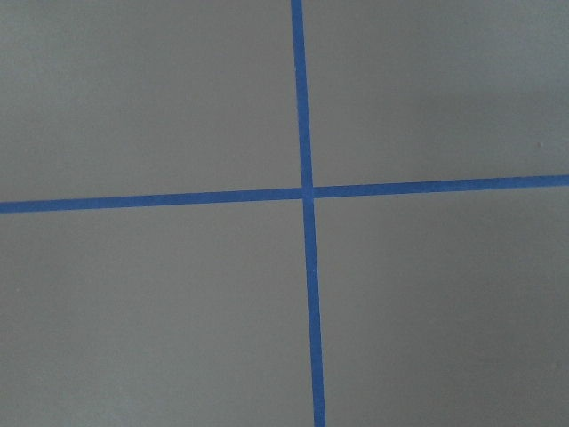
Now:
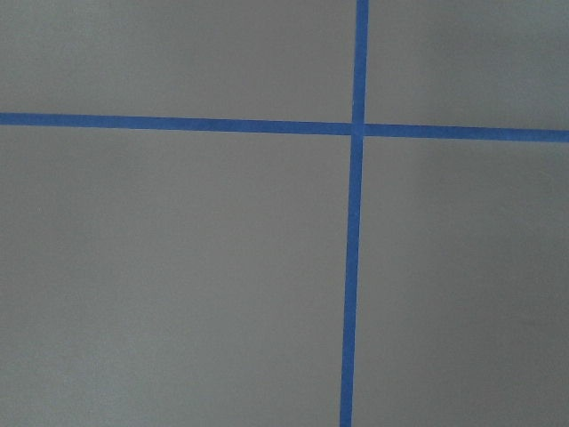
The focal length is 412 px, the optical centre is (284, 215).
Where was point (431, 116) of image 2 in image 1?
[374, 175]
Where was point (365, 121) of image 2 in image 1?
[314, 185]
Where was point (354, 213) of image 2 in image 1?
[312, 271]
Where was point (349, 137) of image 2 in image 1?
[301, 200]
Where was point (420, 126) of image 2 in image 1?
[364, 185]
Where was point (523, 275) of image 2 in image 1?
[475, 315]
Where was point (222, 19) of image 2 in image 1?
[176, 103]
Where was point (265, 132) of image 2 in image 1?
[223, 202]
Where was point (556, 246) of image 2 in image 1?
[503, 286]
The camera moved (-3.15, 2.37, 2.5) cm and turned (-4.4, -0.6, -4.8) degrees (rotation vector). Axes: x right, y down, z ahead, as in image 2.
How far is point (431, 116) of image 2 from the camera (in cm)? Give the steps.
Same point in image 1: (374, 175)
Lens distortion: small
Without the rotation = (374, 175) rotated by (4.4, 0.6, 4.8) degrees = (384, 151)
Shift in x = 384 - 431 = -47 px
Pixels from centre = 384 - 284 = 100 px
Depth = (focal length * move right - pixels from centre * move ahead) / shift = (412 * (-3.15) - 100 * 2.5) / (-47) = (-1297.8 - 250) / (-47) = -1547.8 / (-47) = 32.9 cm
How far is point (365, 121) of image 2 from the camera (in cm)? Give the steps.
Same point in image 1: (314, 185)
Lens distortion: small
Without the rotation = (314, 185) rotated by (4.4, 0.6, 4.8) degrees = (322, 156)
Shift in x = 322 - 365 = -43 px
Pixels from centre = 322 - 284 = 38 px
Depth = (focal length * move right - pixels from centre * move ahead) / shift = (412 * (-3.15) - 38 * 2.5) / (-43) = (-1297.8 - 95) / (-43) = -1392.8 / (-43) = 32.4 cm
